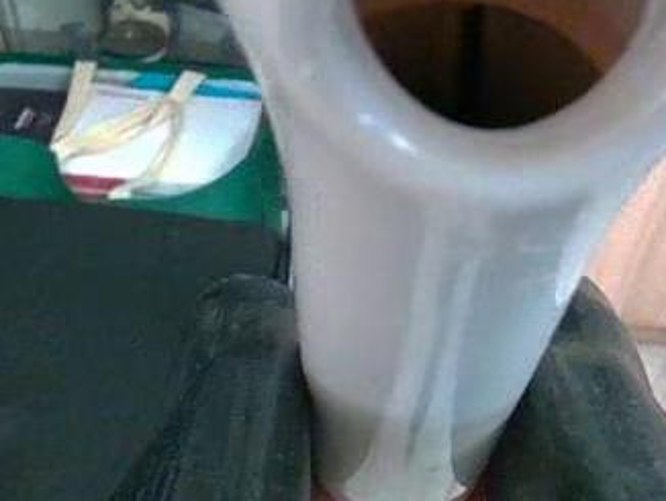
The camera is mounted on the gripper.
[request] Point <329, 291> closer than point <62, 180>?
[reply] Yes.
[request] What depth does the camera see point <440, 387> at? Reply in plain English.
[reply] Roughly 2.6 inches.
[request] From where this photo was taken, how far away is point <509, 393>? Reply in plain English.
[reply] 2.8 inches or so.
[request] How far is point <217, 334> from me, looking through this camera? Reply in plain English.
[reply] I'd say 3.1 inches.
[request] Can you tell how far point <3, 95> is from the camera? Reply in plain English.
[reply] It's roughly 38.4 inches from the lens.
[request] Estimate the distance between the camera and point <84, 176>. Reply in plain English.
[reply] Point <84, 176> sits about 34.4 inches away.
